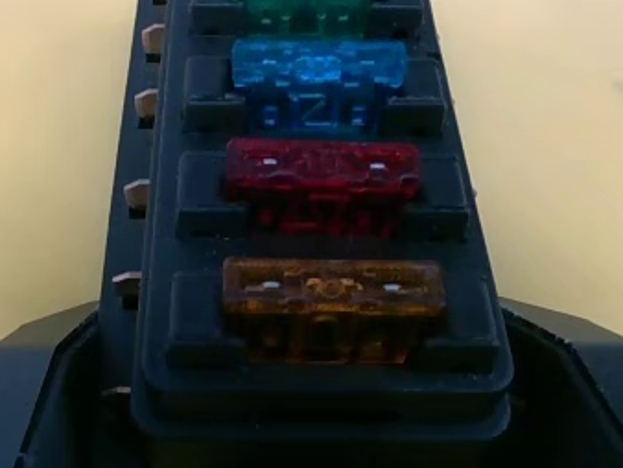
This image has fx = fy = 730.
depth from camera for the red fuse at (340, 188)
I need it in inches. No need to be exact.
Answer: 3 inches
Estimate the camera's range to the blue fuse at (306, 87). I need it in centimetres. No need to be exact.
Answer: 9 centimetres
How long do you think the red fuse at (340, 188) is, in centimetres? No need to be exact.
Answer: 2 centimetres
